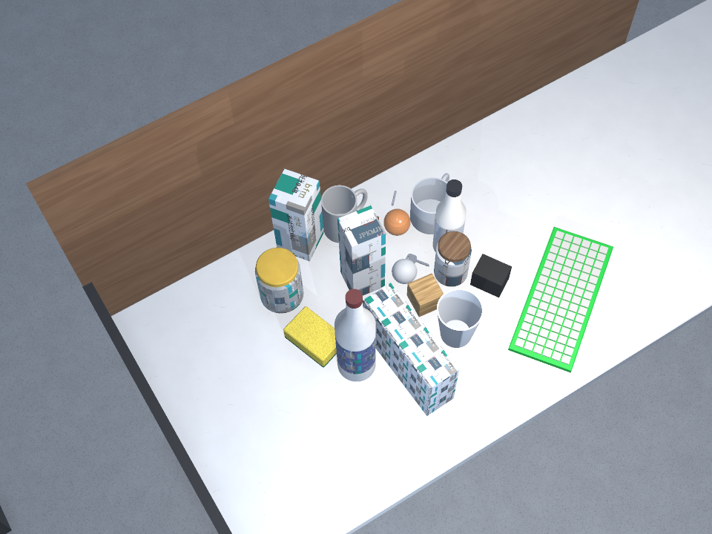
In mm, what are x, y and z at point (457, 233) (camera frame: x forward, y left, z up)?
(2033, -201, 66)

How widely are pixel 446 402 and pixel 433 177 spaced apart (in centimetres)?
47.4

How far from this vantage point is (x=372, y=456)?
1.945 metres

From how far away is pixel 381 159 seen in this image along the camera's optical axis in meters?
2.780

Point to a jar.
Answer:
(452, 259)

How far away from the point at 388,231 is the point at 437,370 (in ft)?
1.291

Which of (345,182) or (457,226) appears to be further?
(345,182)

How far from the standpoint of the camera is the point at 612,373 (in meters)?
2.858

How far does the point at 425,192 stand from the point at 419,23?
1.482ft

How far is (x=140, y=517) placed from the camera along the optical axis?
8.823ft

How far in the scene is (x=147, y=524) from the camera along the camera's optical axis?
8.791 ft

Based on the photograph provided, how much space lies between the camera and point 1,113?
10.874 feet

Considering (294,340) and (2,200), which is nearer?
(294,340)

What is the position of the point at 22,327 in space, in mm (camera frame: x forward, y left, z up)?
(2954, 962, -174)

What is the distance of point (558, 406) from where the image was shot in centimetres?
281.5

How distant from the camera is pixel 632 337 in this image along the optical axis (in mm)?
2052

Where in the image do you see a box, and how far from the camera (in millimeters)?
[490,275], 2061 millimeters

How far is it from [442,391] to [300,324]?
1.055ft

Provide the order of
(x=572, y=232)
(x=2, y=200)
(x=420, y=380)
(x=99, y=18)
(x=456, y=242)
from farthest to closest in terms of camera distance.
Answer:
(x=99, y=18) > (x=2, y=200) > (x=572, y=232) > (x=456, y=242) > (x=420, y=380)
